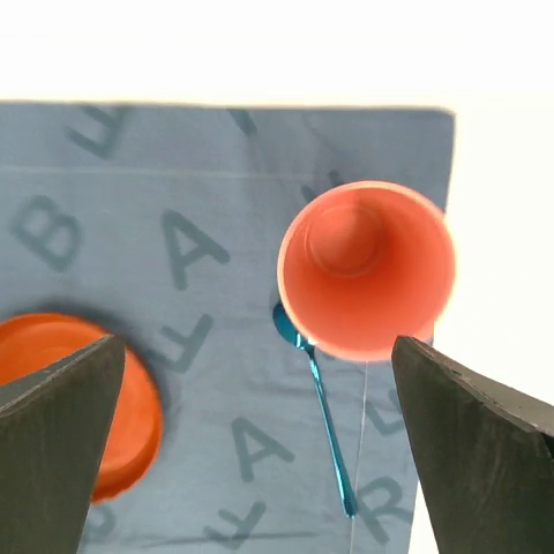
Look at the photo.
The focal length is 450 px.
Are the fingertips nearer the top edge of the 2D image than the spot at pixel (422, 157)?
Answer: no
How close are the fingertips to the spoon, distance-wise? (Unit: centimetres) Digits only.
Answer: 30.5
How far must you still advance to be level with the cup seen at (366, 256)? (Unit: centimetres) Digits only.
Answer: 15.2
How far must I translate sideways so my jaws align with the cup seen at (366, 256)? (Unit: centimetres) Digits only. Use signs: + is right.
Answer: 7.8
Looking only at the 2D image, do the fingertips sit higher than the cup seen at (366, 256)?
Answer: no
